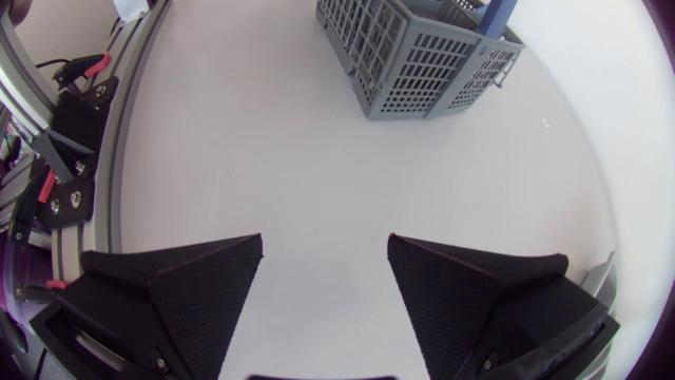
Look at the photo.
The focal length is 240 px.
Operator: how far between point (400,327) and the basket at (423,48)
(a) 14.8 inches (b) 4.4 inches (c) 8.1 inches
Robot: c
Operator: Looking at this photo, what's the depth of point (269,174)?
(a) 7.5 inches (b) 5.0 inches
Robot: a
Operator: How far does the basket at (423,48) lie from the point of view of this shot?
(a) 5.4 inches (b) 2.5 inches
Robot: a
